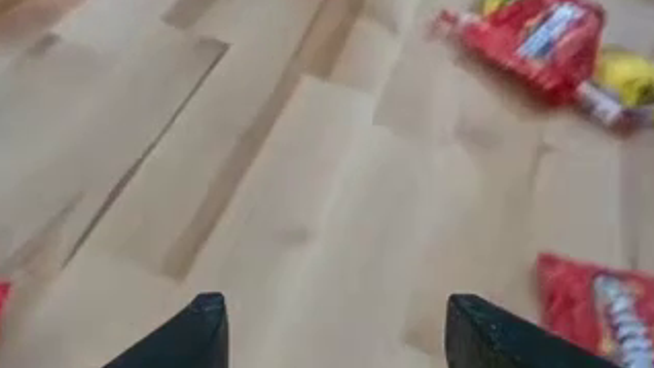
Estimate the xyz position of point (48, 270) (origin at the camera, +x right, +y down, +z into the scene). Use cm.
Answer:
(-10.7, 3.3, 24.7)

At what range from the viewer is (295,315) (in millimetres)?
260

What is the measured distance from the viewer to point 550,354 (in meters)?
0.083

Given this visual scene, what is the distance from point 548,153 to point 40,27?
0.912 ft

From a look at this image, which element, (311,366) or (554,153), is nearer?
(311,366)

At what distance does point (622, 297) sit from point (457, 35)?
197 millimetres

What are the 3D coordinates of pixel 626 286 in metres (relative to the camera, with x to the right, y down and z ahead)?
(0.131, 0.046, 0.302)

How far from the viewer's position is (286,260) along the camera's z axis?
27.7 cm

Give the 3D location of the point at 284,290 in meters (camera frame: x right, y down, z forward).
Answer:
(-0.017, 0.043, 0.266)

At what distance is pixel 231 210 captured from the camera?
0.945 feet

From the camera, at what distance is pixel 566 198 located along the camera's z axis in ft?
1.133

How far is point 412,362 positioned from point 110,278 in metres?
0.121

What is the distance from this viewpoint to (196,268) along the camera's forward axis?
26.3cm

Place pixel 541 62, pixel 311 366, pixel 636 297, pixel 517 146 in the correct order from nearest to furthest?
pixel 311 366
pixel 636 297
pixel 517 146
pixel 541 62

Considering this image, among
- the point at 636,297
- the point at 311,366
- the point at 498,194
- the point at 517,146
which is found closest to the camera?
the point at 311,366

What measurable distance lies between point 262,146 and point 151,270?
8.9cm

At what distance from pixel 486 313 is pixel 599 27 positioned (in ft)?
1.206

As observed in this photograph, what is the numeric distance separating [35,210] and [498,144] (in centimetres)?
23.3

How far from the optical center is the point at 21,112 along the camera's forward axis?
0.300m

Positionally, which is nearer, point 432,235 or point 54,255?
point 54,255

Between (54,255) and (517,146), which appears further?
(517,146)

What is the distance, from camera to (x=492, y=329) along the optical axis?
0.091m

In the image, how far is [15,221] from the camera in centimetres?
25.8
